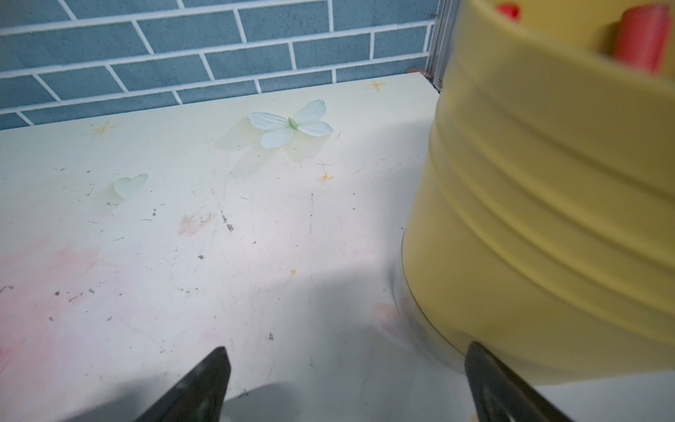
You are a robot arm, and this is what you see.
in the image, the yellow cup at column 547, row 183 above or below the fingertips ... above
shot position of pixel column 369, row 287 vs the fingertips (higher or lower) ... higher
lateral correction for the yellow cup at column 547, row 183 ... 4.0 cm right
